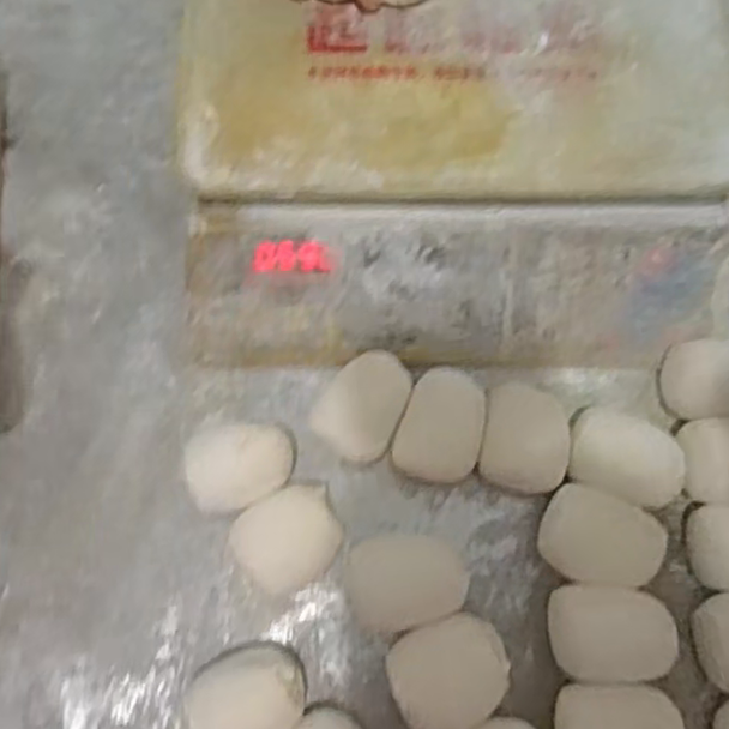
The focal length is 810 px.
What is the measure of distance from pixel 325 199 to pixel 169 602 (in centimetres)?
25.2

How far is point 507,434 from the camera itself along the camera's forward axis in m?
0.486

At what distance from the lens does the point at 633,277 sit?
49.0 cm

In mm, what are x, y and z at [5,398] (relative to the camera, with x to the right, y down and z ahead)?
(-231, 22, 510)

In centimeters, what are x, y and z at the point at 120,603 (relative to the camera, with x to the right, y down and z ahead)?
(-14.4, 14.0, 47.7)

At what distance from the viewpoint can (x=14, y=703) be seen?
0.462m

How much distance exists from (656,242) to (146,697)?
39.4 cm

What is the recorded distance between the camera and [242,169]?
45.8cm

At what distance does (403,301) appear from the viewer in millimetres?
495

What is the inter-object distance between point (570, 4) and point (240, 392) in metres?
0.319

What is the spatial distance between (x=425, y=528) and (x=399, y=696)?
0.097m

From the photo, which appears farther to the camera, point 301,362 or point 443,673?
point 301,362

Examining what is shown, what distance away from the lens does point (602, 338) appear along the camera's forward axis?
0.510 m

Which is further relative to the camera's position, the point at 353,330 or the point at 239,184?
the point at 353,330

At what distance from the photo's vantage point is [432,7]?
492mm

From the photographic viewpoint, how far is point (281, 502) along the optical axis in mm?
460

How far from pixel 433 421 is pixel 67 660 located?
0.254m

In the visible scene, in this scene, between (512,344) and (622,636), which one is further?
(512,344)

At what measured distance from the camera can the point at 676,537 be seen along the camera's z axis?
49.4cm

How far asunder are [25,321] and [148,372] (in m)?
0.091

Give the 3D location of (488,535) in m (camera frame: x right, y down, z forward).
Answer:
(0.073, 0.101, 0.492)
